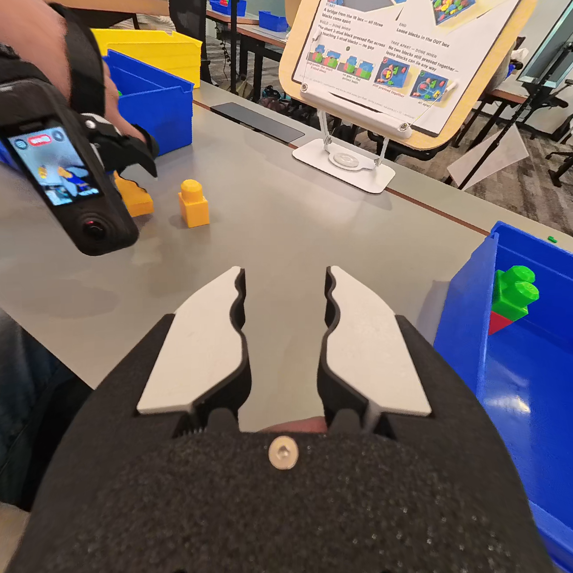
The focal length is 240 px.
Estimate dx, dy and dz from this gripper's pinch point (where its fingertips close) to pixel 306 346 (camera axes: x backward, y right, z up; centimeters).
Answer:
(-12.2, 2.3, -7.5)

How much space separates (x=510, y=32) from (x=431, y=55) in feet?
0.321

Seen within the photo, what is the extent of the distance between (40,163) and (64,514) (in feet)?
0.706

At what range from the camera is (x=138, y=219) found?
0.342 metres

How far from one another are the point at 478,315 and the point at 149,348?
254 millimetres

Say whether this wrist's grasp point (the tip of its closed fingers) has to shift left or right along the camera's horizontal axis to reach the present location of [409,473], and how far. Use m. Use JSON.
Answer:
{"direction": "right", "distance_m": 0.024}

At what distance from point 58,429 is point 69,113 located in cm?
48.7

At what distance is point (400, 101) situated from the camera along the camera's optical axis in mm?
402

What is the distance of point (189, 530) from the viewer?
4.0 centimetres

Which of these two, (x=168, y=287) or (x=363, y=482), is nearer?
(x=363, y=482)

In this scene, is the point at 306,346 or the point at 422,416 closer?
the point at 422,416

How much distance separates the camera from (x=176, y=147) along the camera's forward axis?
0.477m

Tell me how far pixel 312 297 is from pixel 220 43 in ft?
18.950

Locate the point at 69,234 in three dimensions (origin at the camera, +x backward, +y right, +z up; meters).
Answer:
(-0.186, -0.167, 0.040)

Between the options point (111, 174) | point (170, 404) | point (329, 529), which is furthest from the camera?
point (111, 174)

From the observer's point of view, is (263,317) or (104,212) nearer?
(104,212)

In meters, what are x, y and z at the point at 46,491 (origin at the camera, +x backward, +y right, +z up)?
(-0.047, -0.047, -0.040)

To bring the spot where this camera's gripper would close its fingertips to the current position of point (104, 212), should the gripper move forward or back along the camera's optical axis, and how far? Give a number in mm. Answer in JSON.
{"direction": "forward", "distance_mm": 43}

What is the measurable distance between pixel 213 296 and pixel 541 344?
44.3cm

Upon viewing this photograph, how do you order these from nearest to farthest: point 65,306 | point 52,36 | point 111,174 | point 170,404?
1. point 170,404
2. point 52,36
3. point 65,306
4. point 111,174

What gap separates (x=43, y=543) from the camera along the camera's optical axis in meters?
0.041

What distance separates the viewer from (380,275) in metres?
0.359

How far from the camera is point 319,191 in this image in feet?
1.583

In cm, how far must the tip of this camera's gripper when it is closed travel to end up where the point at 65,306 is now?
24.9

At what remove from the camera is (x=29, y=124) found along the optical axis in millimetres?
155

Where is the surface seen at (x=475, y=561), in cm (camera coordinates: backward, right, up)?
(-3.7, 2.9, -4.2)

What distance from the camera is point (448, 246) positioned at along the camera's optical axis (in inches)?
17.21
